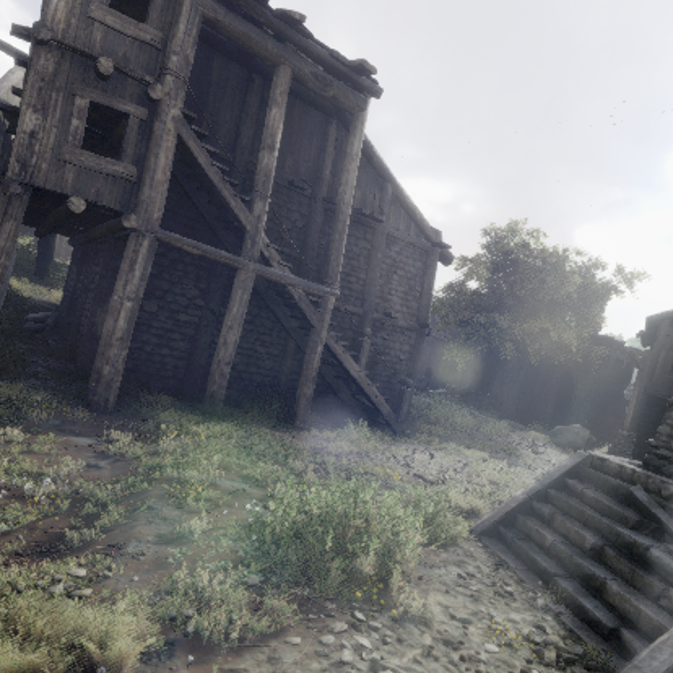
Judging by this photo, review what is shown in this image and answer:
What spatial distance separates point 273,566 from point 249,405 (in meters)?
9.43

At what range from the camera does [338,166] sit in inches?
664

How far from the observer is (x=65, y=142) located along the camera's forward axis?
11510mm

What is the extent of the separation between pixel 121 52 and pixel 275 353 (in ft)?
25.9

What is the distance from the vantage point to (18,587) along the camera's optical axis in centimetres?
419

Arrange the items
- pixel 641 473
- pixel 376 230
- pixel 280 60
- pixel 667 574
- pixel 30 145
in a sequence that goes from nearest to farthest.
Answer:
pixel 667 574
pixel 641 473
pixel 30 145
pixel 280 60
pixel 376 230

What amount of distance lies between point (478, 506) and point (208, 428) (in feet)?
18.8

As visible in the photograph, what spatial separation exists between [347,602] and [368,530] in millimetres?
1127

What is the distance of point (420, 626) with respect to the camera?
4410 millimetres

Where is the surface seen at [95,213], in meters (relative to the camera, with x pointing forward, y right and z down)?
(12.85, -5.27, -2.63)

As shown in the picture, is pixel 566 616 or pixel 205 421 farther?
pixel 205 421

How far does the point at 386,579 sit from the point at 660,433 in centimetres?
484

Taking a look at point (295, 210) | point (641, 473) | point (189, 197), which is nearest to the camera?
point (641, 473)

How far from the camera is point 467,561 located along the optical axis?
6277 millimetres

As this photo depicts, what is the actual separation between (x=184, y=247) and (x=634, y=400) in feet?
60.5

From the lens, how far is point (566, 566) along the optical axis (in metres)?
5.84

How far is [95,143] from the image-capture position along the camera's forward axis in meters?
17.6

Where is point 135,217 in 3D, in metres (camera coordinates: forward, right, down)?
(11.83, -4.06, -2.38)

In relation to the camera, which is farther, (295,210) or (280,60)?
(295,210)

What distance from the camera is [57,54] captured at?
37.4ft

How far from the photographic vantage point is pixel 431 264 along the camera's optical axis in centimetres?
1871

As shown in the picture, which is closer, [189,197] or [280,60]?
[280,60]

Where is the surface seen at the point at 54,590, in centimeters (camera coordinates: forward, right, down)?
(421, -219, 203)
